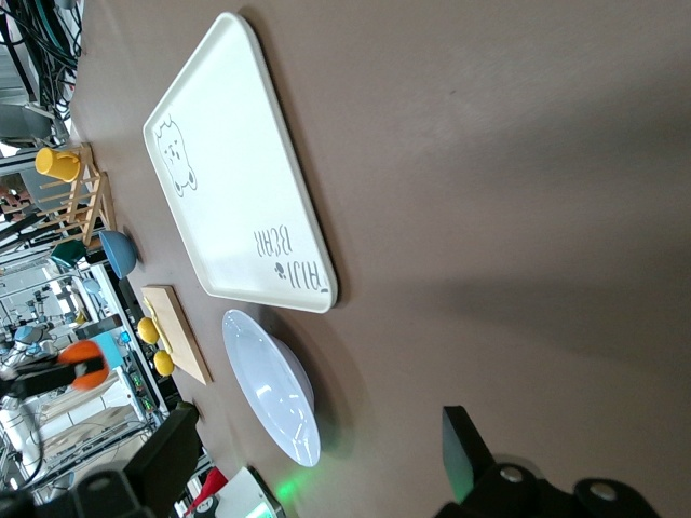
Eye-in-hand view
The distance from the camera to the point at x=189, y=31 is 41.4 cm.
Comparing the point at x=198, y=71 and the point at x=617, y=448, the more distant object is the point at x=198, y=71.
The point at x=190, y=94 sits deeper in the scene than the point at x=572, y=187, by 27.0 cm.
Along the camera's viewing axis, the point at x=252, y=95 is 35.6 cm out.
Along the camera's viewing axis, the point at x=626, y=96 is 15.8 cm out.
